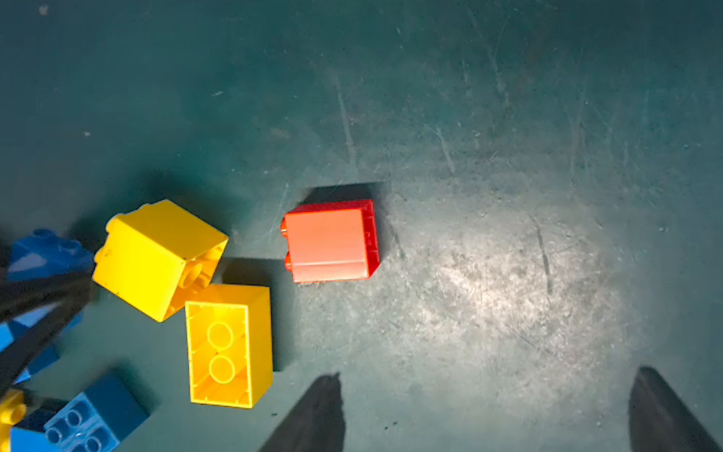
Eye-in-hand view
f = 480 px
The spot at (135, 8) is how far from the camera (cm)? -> 25.9 cm
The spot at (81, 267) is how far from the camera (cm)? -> 28.5 cm
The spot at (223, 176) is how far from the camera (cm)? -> 26.7 cm
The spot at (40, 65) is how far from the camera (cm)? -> 28.5 cm
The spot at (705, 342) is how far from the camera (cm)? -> 20.7 cm
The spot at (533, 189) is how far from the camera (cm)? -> 21.6 cm
